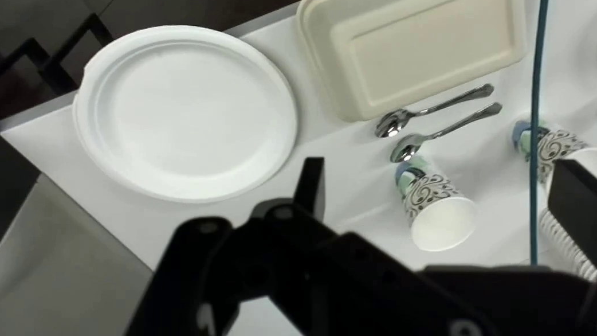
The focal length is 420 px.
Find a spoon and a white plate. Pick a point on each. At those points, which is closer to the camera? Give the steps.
Spoon: at (409, 144), depth ≈ 55.1 cm
White plate: at (185, 107), depth ≈ 45.2 cm
Depths: 45.2 < 55.1
Answer: white plate
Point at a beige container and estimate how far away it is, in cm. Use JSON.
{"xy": [412, 27], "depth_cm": 38.7}
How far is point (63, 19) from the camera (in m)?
1.12
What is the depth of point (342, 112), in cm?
44.0
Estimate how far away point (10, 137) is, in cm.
43.4
